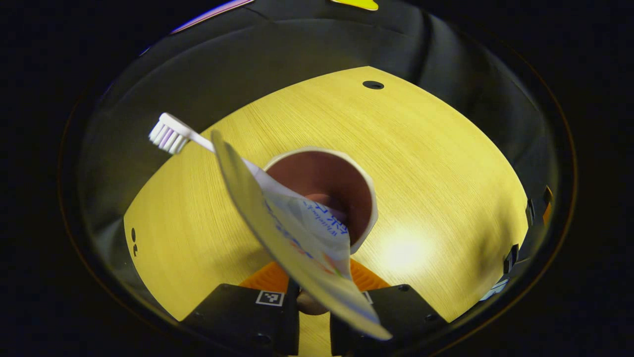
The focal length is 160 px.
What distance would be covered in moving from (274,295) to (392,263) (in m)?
0.151

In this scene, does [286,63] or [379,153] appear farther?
[286,63]

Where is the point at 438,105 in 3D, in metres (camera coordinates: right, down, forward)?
(0.297, -0.213, 0.256)

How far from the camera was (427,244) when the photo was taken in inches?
6.01

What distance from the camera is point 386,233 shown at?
170 millimetres

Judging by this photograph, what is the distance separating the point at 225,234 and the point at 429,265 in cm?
28.6

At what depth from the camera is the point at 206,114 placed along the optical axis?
0.823ft

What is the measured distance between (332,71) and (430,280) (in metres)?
0.545

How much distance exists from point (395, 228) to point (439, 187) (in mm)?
100

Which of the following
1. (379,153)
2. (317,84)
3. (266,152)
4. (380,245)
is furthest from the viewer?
(317,84)

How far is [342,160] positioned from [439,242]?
187mm

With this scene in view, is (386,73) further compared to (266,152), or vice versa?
(386,73)

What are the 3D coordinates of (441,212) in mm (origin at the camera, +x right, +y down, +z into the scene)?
(173, 47, 166)

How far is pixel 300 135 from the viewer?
0.814 ft

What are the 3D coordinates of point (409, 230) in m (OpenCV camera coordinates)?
(0.117, 0.068, 0.166)

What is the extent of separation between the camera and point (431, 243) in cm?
15.2

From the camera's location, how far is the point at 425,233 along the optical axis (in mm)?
160

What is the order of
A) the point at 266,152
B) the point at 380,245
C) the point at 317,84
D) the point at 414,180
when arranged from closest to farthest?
the point at 380,245, the point at 414,180, the point at 266,152, the point at 317,84

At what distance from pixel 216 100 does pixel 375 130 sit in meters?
0.321

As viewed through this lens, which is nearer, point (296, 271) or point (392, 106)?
point (296, 271)

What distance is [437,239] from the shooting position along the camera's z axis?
0.152 meters

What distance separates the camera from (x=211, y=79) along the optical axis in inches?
7.18

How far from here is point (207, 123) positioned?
27.6 cm
